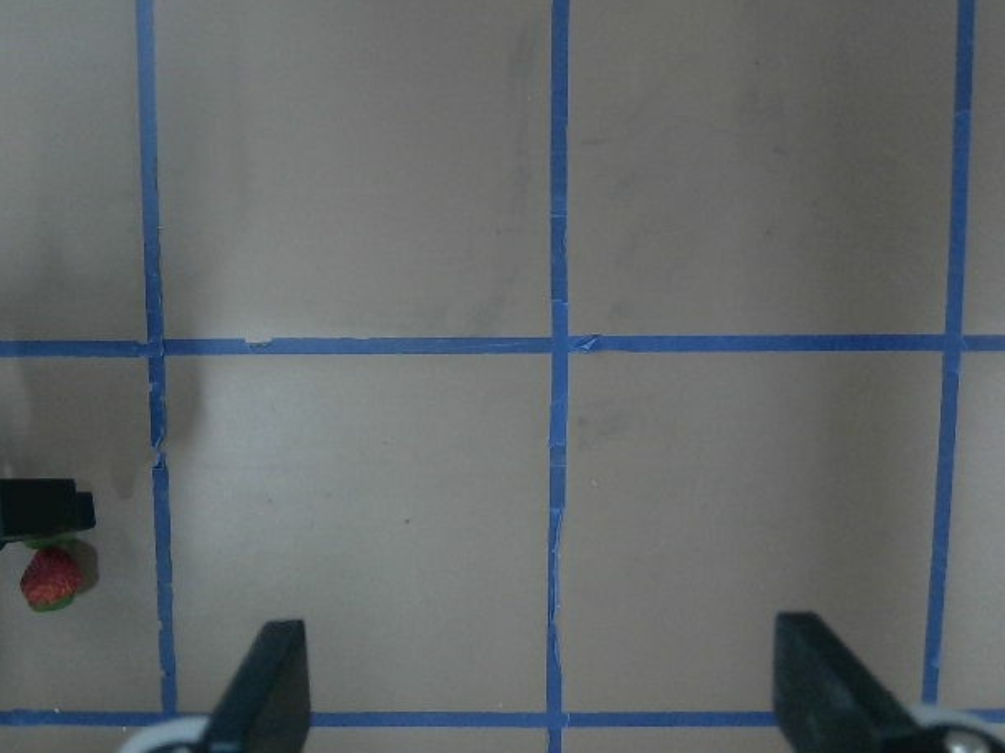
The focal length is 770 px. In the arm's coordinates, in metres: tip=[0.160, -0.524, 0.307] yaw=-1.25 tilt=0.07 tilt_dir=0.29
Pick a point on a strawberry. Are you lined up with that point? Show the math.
Strawberry: at (50, 583)
Spot straight below the gripper: (502, 438)
Offset right in the picture ≈ -0.268 m
Offset up in the picture ≈ -0.076 m
Picture right, in the arm's axes = (cos(yaw), sin(yaw)) = (cos(-1.25), sin(-1.25)) = (0.315, -0.949)
Picture up, in the arm's axes = (-sin(yaw), cos(yaw)) = (0.949, 0.315)
Move = offset right × picture right + offset up × picture up = -0.268 × (0.315, -0.949) + (-0.076) × (0.949, 0.315) = (-0.157, 0.230) m
Goal = tip + move = (0.160, -0.524) + (-0.157, 0.230) = (0.003, -0.294) m
Length of the move = √((-0.157)² + 0.230²) = 0.278 m
Lined up (within 0.02 m)? 0.278 ≥ 0.02, so no
